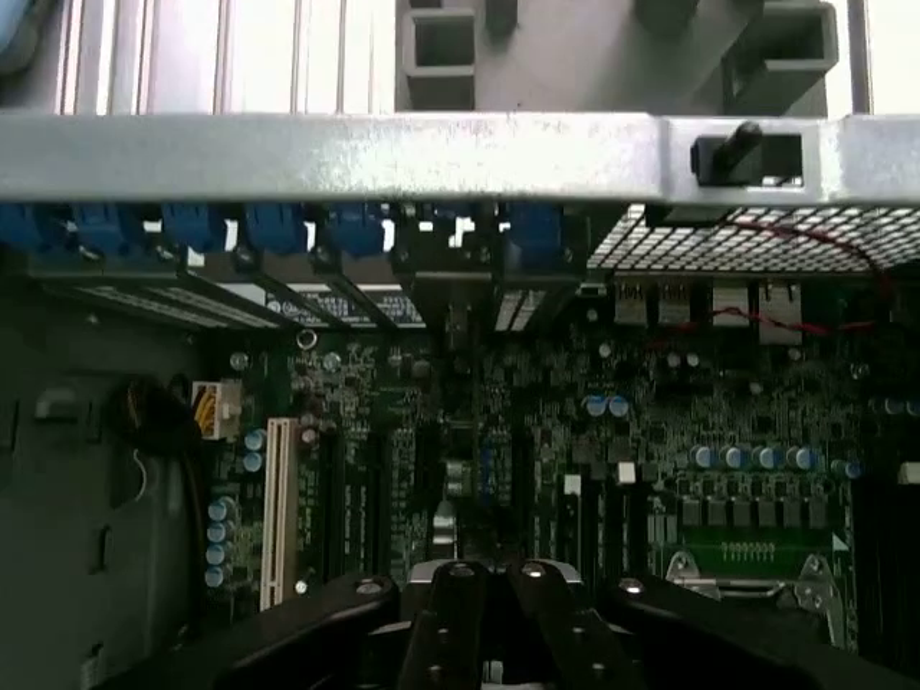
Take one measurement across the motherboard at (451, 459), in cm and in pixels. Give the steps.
Actual size ≈ 27.5 cm
Endpoints: (217, 449), (859, 479)
Size in the image = √((859 − 217)² + (479 − 449)²) = 643 px
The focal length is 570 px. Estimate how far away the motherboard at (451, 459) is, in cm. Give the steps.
Depth = focal length × actual size ÷ size in the image = 570 × 27.5 ÷ 643 = 24.4 cm
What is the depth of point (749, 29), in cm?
24.6
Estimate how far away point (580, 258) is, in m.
0.141
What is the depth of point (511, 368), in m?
0.248
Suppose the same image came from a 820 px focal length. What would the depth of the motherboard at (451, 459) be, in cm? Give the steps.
Depth = focal length × actual size ÷ size in the image = 820 × 27.5 ÷ 643 = 35.1 cm
